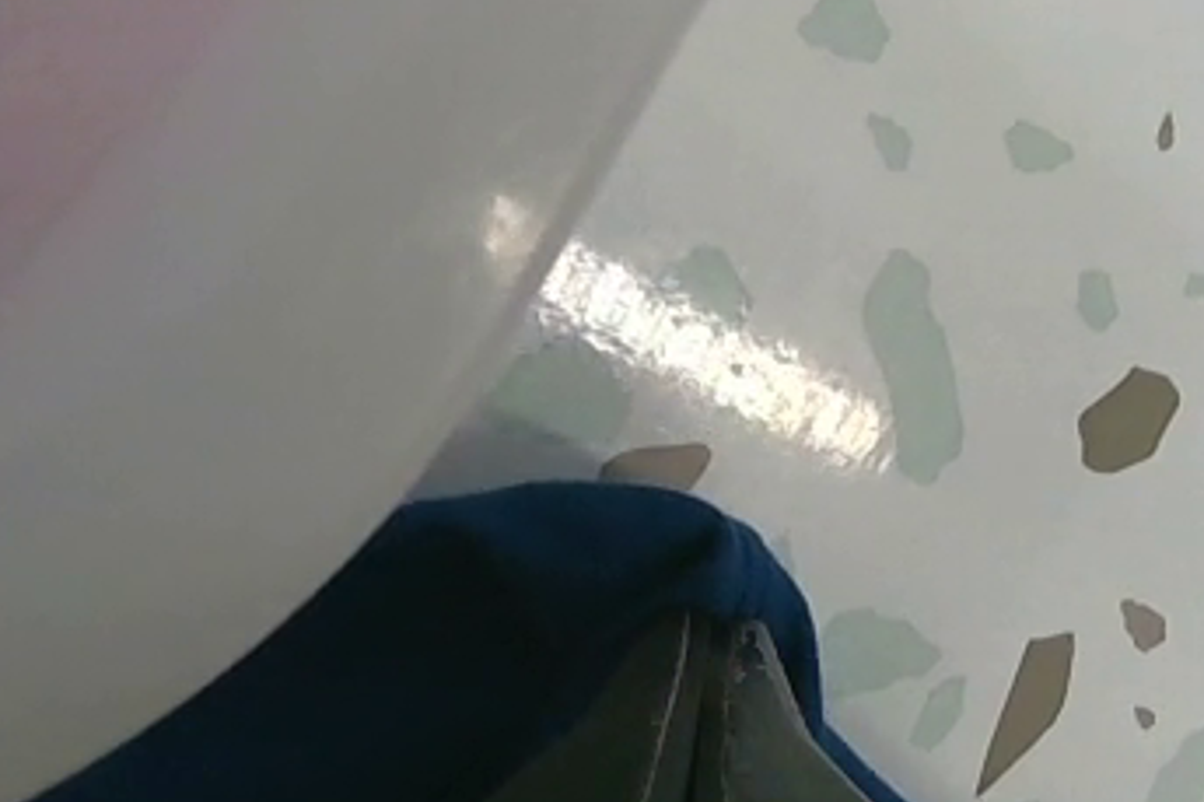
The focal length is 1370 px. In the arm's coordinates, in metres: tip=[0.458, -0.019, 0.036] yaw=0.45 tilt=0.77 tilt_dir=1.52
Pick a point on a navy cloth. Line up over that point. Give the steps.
Navy cloth: pixel (463, 642)
Spot straight below the gripper: (648, 593)
Offset right in the picture ~ -0.023 m
Offset up in the picture ~ -0.003 m
Picture right, in the arm's axes = (cos(yaw), sin(yaw)) = (cos(0.45), sin(0.45)) = (0.900, 0.435)
Picture up, in the arm's axes = (-sin(yaw), cos(yaw)) = (-0.435, 0.900)
Move = offset right * picture right + offset up * picture up = -0.023 * (0.900, 0.435) + (-0.003) * (-0.435, 0.900) = (-0.019, -0.013) m
Goal = tip + move = (0.458, -0.019) + (-0.019, -0.013) = (0.439, -0.032) m
Distance to move = sqrt((-0.019)**2 + (-0.013)**2) = 0.023 m
Lined up already (within 0.02 m)? 0.023 >= 0.02, so no
